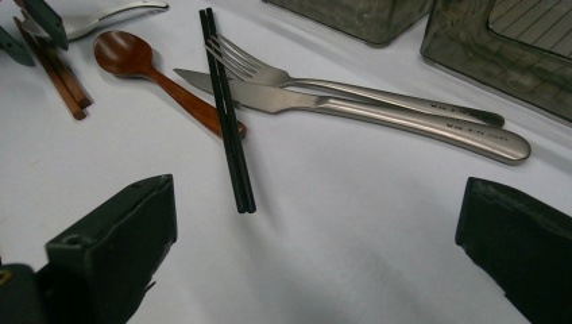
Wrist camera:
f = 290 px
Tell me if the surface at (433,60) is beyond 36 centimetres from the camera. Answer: No
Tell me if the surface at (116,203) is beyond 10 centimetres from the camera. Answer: No
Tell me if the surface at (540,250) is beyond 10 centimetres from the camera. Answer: No
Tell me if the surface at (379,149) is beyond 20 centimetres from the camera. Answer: No
